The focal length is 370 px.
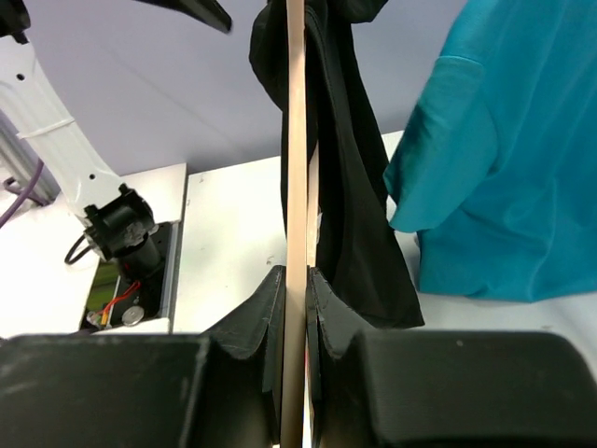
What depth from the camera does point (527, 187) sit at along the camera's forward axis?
1.508 ft

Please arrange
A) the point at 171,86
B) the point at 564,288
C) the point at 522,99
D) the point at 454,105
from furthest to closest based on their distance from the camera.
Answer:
the point at 171,86, the point at 564,288, the point at 522,99, the point at 454,105

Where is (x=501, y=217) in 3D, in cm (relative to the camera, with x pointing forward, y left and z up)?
(46.7, -26.4, 0.6)

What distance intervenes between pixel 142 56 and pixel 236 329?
0.68 metres

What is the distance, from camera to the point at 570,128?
406 millimetres

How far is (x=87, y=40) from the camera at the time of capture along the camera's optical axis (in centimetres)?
60.4

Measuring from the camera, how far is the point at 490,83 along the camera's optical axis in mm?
285

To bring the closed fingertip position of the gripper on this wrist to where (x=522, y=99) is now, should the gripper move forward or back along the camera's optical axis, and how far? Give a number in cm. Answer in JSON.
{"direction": "forward", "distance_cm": 15.7}

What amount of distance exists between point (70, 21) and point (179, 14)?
172 millimetres

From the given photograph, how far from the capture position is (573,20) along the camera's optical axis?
0.973ft

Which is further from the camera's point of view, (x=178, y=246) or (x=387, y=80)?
(x=387, y=80)

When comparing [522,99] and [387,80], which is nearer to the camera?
[522,99]

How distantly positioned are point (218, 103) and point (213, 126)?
0.05 meters

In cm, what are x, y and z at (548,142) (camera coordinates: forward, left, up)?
(41.9, -29.1, 9.2)

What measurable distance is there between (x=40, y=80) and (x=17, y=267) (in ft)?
1.26

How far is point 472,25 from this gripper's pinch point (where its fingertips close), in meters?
0.23

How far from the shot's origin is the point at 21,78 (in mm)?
370

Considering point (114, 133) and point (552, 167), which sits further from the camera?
point (114, 133)

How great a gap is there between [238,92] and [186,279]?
371 mm

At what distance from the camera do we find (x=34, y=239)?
667mm

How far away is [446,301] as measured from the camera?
1.504 feet

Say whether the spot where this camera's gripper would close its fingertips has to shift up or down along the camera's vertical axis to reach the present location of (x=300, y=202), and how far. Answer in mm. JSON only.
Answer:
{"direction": "up", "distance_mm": 28}

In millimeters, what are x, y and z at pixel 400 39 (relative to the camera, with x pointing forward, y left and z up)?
(688, -199, 345)

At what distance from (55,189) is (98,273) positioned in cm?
30.8

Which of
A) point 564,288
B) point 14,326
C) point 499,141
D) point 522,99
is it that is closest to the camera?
point 522,99

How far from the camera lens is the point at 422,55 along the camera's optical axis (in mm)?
715

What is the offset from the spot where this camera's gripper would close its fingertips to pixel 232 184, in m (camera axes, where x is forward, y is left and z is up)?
(0.562, 0.121, 0.094)
